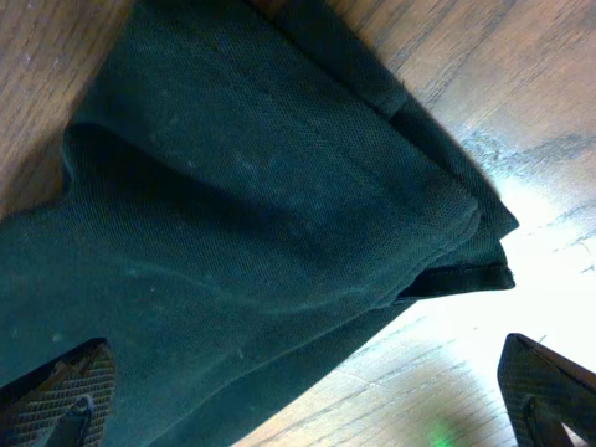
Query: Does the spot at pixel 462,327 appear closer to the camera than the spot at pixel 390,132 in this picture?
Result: no
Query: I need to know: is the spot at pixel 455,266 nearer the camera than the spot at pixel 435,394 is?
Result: yes
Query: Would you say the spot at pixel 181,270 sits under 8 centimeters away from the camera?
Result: no
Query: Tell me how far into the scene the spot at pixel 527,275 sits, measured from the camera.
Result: 16 centimeters
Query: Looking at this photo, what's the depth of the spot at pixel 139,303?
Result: 16 centimeters
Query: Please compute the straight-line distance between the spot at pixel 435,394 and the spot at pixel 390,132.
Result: 14 centimeters
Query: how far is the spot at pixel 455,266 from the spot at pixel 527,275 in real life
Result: 4 centimeters
